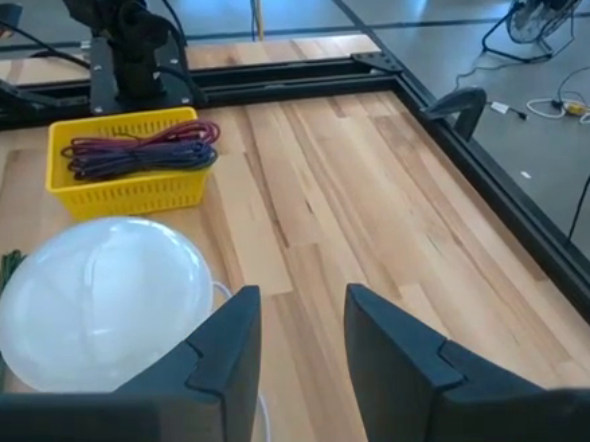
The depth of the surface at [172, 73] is 495 millimetres.
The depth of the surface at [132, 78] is 521 millimetres.
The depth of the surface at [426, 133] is 597 millimetres.
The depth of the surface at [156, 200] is 433 millimetres.
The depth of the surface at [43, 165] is 482 millimetres.
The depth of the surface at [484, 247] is 464 millimetres.
